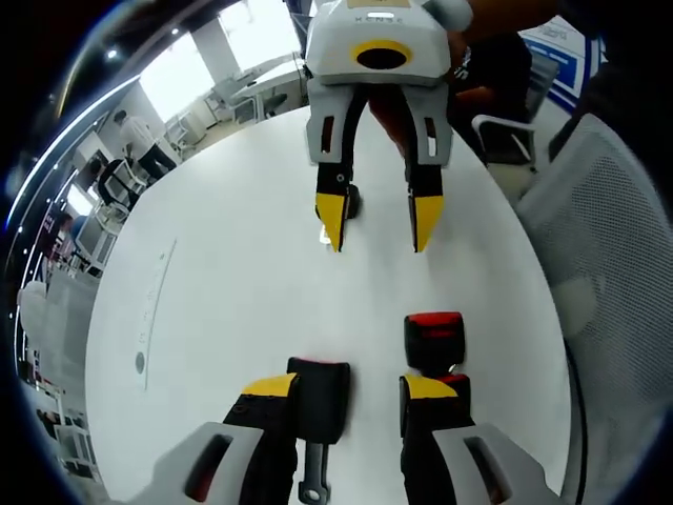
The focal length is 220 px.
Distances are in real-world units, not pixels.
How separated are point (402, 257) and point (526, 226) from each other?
0.18m

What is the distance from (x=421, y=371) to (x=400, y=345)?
3.1 cm

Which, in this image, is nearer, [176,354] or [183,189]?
[176,354]

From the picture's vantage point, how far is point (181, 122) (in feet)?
7.90

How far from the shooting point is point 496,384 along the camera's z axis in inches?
5.88

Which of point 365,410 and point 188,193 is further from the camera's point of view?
point 188,193

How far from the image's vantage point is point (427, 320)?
0.546 ft

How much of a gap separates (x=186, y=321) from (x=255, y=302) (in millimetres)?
124

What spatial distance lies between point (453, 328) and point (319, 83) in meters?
0.20

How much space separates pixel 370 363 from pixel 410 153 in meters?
0.17

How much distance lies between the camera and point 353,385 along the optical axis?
17.9 centimetres

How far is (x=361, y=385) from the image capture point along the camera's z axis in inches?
7.00

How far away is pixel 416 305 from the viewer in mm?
202

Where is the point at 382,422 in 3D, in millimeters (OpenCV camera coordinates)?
(30, 133, 158)

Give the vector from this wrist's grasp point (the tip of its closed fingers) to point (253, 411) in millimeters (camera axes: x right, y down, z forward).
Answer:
(-38, -5, -51)

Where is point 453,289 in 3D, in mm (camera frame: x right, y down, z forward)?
(104, 22, 201)

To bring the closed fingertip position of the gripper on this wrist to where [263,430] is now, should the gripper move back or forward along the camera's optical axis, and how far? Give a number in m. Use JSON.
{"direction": "back", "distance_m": 0.062}

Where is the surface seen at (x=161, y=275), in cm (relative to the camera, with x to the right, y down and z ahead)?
(-34.1, 1.3, 30.6)

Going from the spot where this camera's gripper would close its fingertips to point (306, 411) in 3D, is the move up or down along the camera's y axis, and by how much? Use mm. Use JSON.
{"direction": "down", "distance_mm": 56}

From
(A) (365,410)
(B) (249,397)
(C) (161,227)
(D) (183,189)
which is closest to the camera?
(B) (249,397)

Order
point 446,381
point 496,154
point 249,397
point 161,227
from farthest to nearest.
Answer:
1. point 496,154
2. point 161,227
3. point 446,381
4. point 249,397

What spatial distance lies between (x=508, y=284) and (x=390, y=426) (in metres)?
0.18

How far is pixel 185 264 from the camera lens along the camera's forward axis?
0.30m

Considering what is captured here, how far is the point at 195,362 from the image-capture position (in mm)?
216

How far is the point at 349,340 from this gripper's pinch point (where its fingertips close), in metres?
0.09

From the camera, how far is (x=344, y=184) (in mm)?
146
